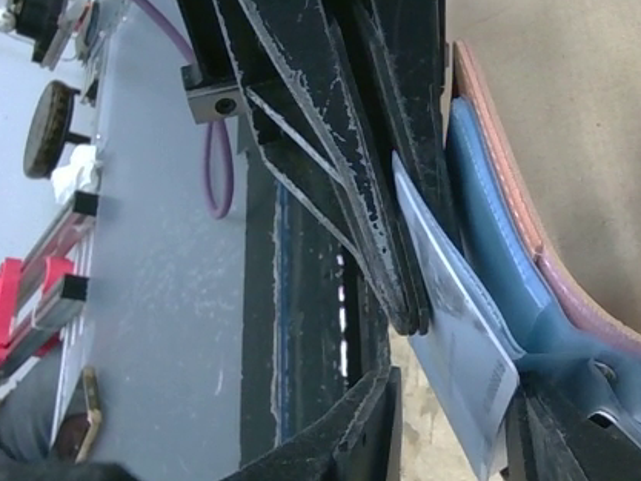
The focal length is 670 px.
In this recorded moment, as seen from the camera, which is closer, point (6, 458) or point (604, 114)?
point (604, 114)

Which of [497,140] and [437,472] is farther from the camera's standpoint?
[437,472]

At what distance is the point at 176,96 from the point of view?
0.71m

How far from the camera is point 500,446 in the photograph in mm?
139

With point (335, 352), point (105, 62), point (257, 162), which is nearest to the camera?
point (335, 352)

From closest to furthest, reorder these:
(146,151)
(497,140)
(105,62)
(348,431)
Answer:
(348,431) → (497,140) → (146,151) → (105,62)

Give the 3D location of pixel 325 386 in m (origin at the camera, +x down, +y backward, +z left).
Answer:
(0.079, -0.369, -0.004)

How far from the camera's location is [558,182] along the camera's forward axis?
10.08 inches

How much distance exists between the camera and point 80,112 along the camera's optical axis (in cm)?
238.1

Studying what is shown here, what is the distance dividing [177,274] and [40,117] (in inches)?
80.18

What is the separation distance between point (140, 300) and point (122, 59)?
0.42 metres

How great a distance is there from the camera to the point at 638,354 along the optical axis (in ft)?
0.36

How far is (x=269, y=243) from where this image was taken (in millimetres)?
455

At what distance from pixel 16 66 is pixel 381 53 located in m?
3.19

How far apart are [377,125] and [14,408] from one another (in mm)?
981

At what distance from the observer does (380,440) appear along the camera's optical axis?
110 millimetres

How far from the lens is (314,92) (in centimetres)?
14.8

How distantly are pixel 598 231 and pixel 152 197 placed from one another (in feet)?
1.74

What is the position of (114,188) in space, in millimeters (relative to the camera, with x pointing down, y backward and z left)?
(-60, -835, 231)

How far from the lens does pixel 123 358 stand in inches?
26.16

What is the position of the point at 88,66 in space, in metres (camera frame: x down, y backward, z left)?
(-0.342, -1.430, 0.444)

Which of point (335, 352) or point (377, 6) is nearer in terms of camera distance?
point (377, 6)

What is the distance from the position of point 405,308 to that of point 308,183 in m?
0.06
